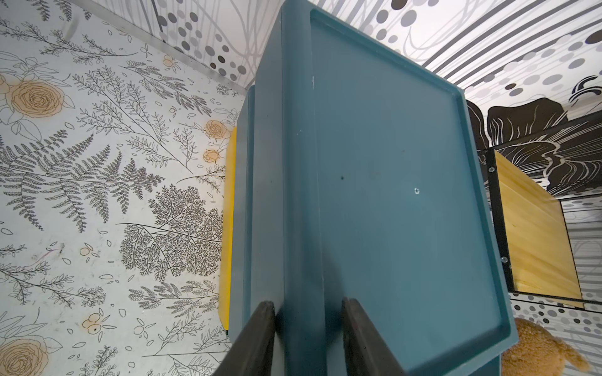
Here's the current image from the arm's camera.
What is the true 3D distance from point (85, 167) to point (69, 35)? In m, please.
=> 0.150 meters
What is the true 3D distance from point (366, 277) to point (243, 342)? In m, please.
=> 0.069 meters
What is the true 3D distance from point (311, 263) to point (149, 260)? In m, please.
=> 0.241 meters
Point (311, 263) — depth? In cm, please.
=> 8.3 centimeters
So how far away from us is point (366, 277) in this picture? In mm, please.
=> 112 millimeters
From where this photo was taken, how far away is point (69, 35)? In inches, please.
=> 9.6 inches
